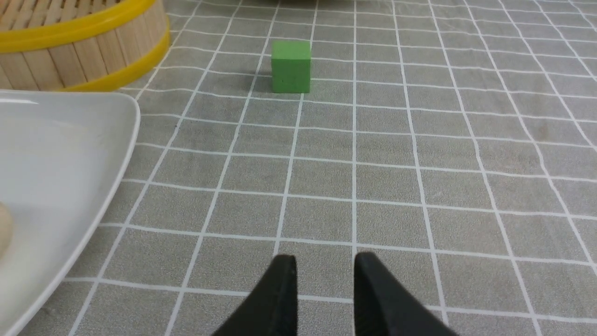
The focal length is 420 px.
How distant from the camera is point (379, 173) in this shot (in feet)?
1.030

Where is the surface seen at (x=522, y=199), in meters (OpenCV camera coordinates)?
(0.149, 0.016, 0.295)

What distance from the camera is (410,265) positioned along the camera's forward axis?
25.3 centimetres

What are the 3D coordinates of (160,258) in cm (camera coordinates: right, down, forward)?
(-8.8, 4.9, 25.4)

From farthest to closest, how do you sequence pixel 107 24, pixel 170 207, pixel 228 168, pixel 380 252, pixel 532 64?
pixel 532 64 → pixel 107 24 → pixel 228 168 → pixel 170 207 → pixel 380 252

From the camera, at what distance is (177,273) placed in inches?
9.74

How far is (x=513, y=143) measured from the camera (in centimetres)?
34.1

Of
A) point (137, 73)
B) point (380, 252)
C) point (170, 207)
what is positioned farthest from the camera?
point (137, 73)

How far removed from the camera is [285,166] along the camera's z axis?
1.041 ft

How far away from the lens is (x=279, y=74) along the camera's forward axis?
37.9 centimetres

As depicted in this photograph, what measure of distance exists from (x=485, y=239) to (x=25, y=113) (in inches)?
13.77

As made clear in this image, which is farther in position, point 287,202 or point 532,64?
point 532,64

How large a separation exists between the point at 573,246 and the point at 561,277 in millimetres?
29

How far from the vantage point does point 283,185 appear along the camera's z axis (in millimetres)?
303

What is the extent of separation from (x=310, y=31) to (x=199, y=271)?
332 millimetres

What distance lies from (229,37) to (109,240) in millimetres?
285

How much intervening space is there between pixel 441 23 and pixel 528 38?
9.8 centimetres

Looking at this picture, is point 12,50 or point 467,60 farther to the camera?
point 467,60

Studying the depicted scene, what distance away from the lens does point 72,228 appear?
25.6 centimetres

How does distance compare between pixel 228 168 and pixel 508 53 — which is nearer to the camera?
pixel 228 168

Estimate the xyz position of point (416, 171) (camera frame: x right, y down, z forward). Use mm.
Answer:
(81, -3, 316)

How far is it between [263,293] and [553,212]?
0.263 m

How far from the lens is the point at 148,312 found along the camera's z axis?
22.8 cm
